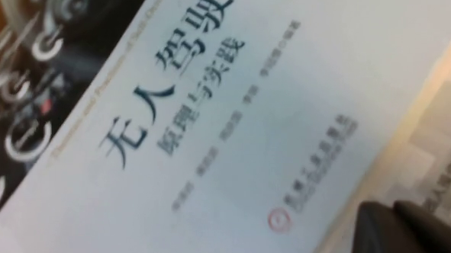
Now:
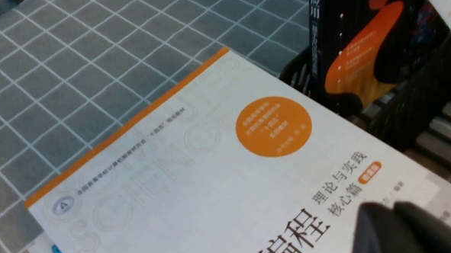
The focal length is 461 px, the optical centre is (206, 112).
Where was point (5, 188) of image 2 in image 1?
out of view
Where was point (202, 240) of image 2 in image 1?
[101, 210]
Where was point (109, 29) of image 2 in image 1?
out of view
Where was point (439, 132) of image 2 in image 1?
out of view
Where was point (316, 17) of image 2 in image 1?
out of view
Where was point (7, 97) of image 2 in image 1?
out of view
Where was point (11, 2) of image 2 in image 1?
out of view
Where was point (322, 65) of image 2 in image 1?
out of view
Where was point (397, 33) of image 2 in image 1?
out of view
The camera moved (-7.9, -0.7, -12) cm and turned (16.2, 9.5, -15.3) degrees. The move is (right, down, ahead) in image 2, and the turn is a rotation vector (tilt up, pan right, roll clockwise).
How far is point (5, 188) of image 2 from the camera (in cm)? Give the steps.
In image 1: out of view, so can't triangulate
Depth by eye: about 43.2 cm
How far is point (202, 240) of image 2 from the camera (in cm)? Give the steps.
In image 1: (101, 210)
Lens distortion: small
Corrected for the turn = (101, 210) rotated by (-16.2, -9.5, 15.3) degrees = (-44, 319)
Shift in x = -44 - 202 = -246 px
Pixels from centre = -44 - 206 = -250 px
Depth = (focal length * move right - pixels from centre * move ahead) / shift = (461 * (-7.9) - (-250) * (-12)) / (-246) = (-3641.9 - 3000) / (-246) = -6641.9 / (-246) = 27.0 cm
